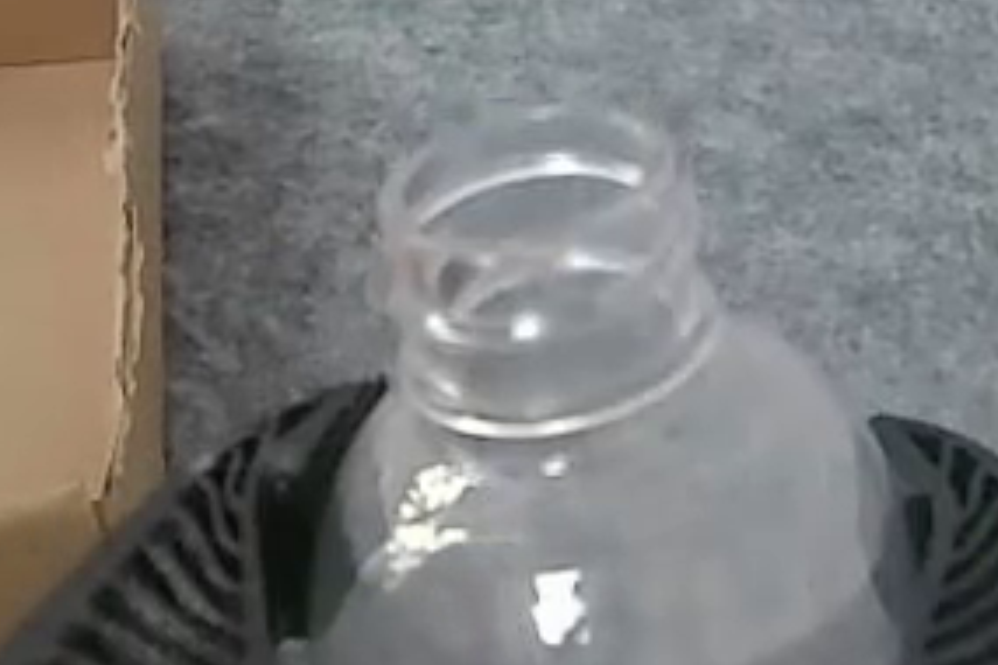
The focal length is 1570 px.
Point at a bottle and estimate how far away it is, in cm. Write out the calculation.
Location: (604, 635)
Endpoints: (323, 530), (887, 530)
Apparent span = 887 - 323 = 564 px
True span ≈ 4.1 cm
Depth = focal length × true span / apparent span = 1570 × 4.1 / 564 = 11.4 cm
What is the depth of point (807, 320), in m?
0.31
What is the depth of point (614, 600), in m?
0.11
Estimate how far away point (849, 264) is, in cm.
32.2
